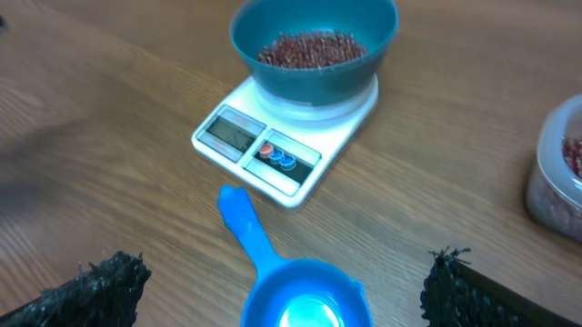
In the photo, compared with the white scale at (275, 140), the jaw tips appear lower.
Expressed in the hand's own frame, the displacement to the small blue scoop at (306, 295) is 13 mm to the right, 118 mm down and 93 mm forward.
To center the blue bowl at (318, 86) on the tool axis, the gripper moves 26 mm to the right and 22 mm up.
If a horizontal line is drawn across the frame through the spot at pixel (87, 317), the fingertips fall above it.
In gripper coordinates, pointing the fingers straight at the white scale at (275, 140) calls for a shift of 15 mm to the left and 40 mm down.
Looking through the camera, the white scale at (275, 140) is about 318 mm away.
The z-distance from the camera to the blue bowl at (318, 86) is 268 mm.
